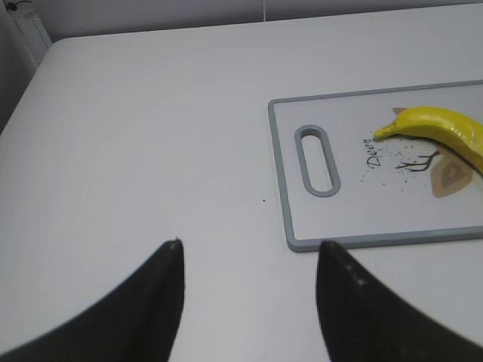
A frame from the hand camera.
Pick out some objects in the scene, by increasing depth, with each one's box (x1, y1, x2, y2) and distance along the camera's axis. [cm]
1. white cutting board: [269, 82, 483, 251], 39.6 cm
2. yellow banana: [374, 107, 483, 173], 40.8 cm

